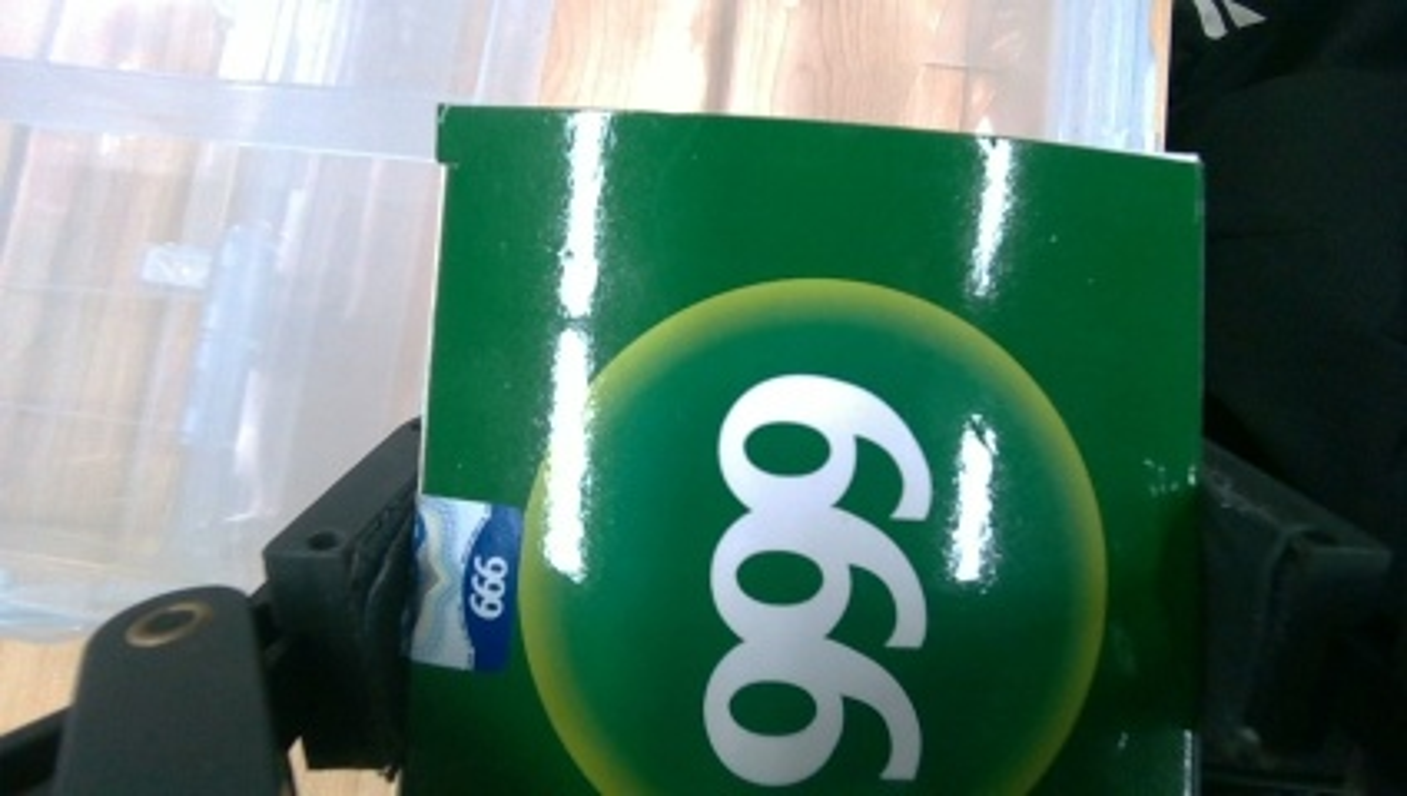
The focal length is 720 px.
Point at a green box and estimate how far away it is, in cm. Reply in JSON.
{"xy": [808, 538], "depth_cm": 6.9}
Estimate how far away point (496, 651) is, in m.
0.071
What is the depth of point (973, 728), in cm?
6.9
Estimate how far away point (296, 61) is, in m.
0.283
